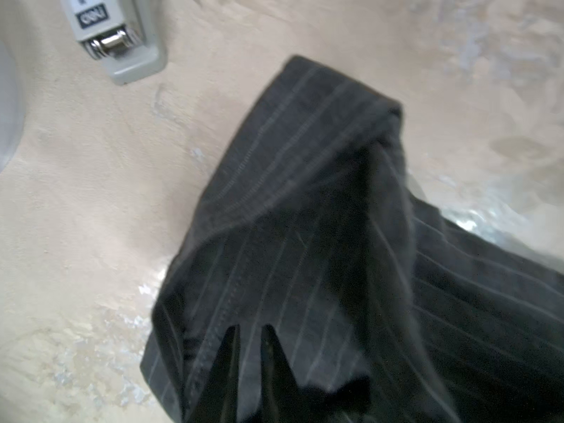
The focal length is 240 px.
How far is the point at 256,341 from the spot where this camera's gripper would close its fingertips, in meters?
0.035

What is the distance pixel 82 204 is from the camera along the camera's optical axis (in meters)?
0.120

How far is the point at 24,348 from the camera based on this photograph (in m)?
0.121

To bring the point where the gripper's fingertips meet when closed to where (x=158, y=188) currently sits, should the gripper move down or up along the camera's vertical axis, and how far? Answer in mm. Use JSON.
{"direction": "up", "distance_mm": 60}

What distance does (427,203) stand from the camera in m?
0.133

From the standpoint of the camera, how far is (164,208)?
4.92 inches

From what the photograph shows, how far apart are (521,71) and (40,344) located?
0.989ft

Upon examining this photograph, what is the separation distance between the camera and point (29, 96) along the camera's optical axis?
4.47 inches

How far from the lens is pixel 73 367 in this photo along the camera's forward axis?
12.4cm

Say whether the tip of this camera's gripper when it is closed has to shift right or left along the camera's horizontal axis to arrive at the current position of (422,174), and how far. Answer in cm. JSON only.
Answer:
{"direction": "right", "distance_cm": 8.9}

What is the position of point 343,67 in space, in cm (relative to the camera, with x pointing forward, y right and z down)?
(13.2, 3.2, -7.3)

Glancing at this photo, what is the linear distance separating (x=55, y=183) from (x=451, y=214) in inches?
8.70

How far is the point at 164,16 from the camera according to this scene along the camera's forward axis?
0.120m

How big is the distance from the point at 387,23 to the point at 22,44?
0.203 meters

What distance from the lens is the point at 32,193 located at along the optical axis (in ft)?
0.383

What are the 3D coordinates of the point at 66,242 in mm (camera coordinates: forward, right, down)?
(120, -124, 17)

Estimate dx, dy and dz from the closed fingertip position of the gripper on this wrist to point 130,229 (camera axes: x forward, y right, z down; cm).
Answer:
(2.9, -7.2, -3.9)

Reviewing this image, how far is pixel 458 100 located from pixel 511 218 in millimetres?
65

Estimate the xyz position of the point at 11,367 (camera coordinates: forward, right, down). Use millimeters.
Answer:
(120, -159, 87)

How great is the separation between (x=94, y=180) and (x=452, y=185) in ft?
0.648

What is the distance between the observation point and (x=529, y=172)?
145 millimetres

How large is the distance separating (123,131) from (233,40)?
7.7 cm
